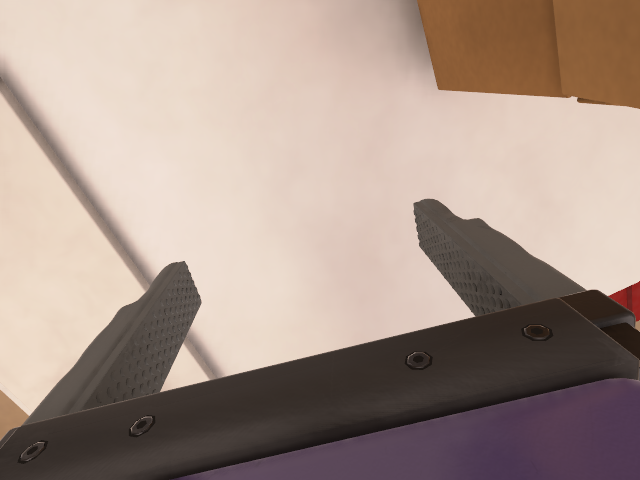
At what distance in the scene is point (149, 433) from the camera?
6.6 cm

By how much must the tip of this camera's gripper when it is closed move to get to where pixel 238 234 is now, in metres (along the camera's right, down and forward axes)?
(-0.068, -0.012, 0.169)

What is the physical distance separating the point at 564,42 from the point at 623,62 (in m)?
0.03

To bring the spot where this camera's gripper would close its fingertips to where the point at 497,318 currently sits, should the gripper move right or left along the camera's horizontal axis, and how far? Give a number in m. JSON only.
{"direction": "right", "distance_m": 0.041}

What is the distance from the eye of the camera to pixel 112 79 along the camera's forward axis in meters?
0.29

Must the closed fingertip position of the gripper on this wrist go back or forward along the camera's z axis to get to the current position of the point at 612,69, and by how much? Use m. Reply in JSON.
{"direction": "back", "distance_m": 0.046}

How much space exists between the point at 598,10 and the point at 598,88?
2.8cm

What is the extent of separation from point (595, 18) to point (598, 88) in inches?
1.00

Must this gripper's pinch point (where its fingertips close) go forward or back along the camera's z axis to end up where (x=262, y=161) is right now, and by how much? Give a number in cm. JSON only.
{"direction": "forward", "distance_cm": 14.8}

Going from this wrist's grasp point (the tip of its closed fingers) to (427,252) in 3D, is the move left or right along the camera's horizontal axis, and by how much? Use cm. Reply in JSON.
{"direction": "right", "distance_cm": 5.6}

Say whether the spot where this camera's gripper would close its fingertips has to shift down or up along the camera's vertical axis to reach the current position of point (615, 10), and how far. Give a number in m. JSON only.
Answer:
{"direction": "up", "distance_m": 0.084}

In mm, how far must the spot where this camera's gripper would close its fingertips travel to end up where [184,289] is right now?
57

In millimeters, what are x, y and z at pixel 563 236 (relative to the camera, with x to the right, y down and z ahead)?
(272, -4, 427)

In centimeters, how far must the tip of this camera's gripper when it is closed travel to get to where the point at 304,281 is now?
20.5

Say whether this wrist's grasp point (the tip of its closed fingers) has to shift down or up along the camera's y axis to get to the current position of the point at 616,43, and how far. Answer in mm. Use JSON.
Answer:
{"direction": "up", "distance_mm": 75}

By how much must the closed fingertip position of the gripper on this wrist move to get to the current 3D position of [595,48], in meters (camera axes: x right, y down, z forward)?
(0.111, -0.079, -0.042)

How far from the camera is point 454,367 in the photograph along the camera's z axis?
6.3 centimetres

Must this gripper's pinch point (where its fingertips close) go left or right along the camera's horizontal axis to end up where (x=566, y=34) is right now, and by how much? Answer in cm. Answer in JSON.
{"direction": "right", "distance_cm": 10.9}

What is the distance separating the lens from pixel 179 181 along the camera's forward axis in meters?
0.33

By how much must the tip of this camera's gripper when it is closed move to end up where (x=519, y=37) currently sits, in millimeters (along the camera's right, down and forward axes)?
(106, -107, 4)
